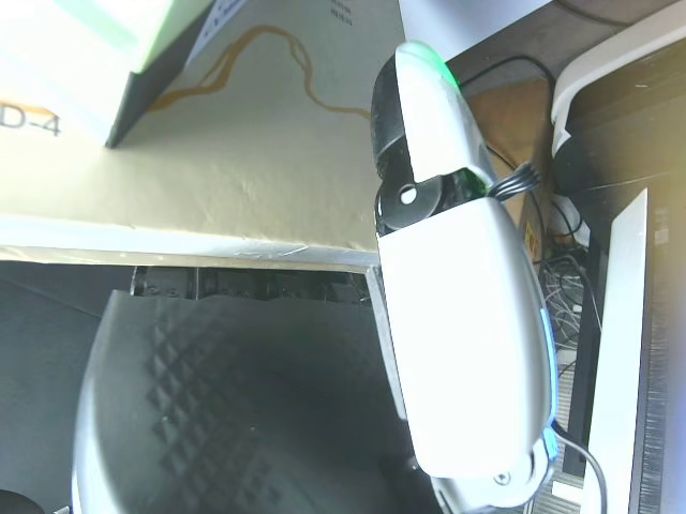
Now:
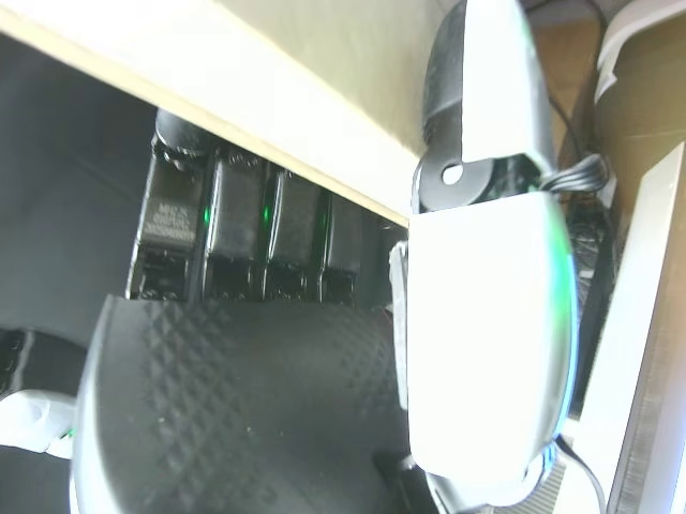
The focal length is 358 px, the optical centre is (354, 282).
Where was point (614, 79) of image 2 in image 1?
[569, 135]
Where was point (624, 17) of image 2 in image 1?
[570, 73]
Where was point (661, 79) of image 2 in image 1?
[614, 133]
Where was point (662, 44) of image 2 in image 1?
[610, 99]
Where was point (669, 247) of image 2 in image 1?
[649, 302]
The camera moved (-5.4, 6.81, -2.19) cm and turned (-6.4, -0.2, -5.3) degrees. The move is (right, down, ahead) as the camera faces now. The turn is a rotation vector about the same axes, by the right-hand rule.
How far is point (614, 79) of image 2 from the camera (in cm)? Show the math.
In image 1: (569, 135)
Lens distortion: too large to triangulate
Depth: about 61.9 cm
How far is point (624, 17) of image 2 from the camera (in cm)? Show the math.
In image 1: (570, 73)
Lens distortion: too large to triangulate
Depth: about 63.1 cm
